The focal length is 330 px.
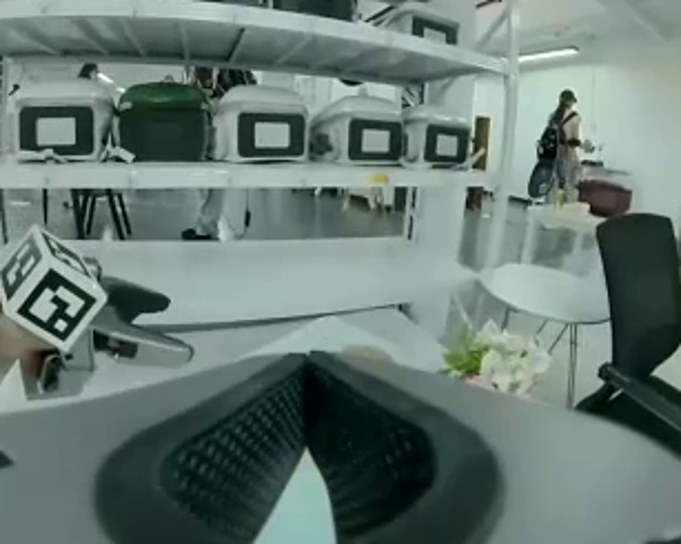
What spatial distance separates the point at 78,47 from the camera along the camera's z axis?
2.669 ft

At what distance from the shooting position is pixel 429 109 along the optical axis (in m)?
1.127

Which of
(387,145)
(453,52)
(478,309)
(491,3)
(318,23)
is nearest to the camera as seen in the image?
(318,23)

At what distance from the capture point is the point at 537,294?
3.564 feet

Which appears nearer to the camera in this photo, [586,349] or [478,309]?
[478,309]

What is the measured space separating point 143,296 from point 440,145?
1.141 m

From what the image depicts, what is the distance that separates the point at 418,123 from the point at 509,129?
0.354 meters

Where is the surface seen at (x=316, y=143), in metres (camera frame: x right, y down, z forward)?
(-0.084, -0.463, 1.144)

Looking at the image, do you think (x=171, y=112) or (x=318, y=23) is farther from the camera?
(x=171, y=112)

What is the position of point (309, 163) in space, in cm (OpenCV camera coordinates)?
(-10.1, -36.1, 107.1)

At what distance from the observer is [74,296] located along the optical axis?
238 mm

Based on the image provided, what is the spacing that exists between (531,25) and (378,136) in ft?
12.690

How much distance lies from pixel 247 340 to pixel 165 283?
47.7 cm

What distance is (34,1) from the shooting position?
0.416 meters

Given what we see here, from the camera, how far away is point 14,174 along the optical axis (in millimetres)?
576

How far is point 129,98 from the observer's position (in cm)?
76.1

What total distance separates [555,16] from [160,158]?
4.410 m

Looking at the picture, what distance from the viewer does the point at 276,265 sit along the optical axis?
1.262m

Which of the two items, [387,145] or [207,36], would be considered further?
[387,145]

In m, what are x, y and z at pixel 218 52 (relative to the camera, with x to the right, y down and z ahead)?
(-0.447, -0.798, 1.001)

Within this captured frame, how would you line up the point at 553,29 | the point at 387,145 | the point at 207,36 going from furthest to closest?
1. the point at 553,29
2. the point at 387,145
3. the point at 207,36

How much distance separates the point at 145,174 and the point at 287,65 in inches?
33.83

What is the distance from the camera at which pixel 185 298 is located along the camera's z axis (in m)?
0.934
